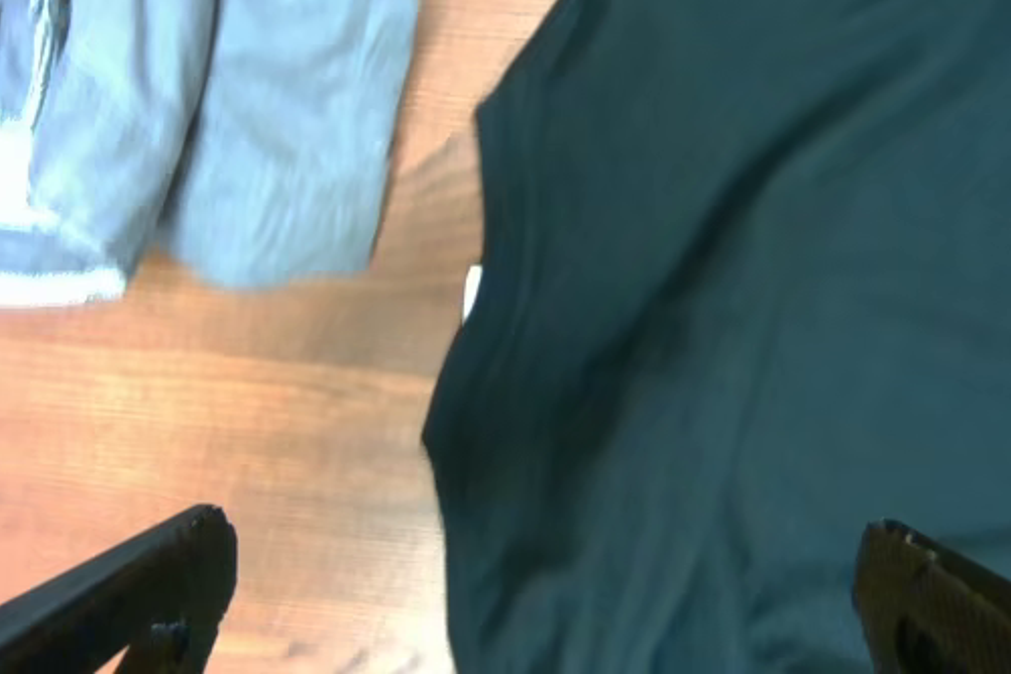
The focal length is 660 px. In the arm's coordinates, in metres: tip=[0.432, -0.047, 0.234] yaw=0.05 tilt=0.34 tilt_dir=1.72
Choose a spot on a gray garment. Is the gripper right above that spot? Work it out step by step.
Gray garment: at (150, 89)
Going straight down, the gripper lands at: (563, 321)
Offset right in the picture: about -0.138 m
Offset up in the picture: about 0.091 m
Picture right, in the arm's axes = (cos(yaw), sin(yaw)) = (cos(0.05), sin(0.05)) = (0.999, 0.050)
Picture up, in the arm's axes = (-sin(yaw), cos(yaw)) = (-0.050, 0.999)
Move = offset right * picture right + offset up * picture up = -0.138 * (0.999, 0.050) + 0.091 * (-0.050, 0.999) = (-0.142, 0.084) m
Target = tip + move = (0.432, -0.047) + (-0.142, 0.084) = (0.290, 0.037) m
Length of the move = sqrt((-0.142)^2 + 0.084^2) = 0.165 m
Lined up (within 0.02 m)? 0.165 >= 0.02, so no
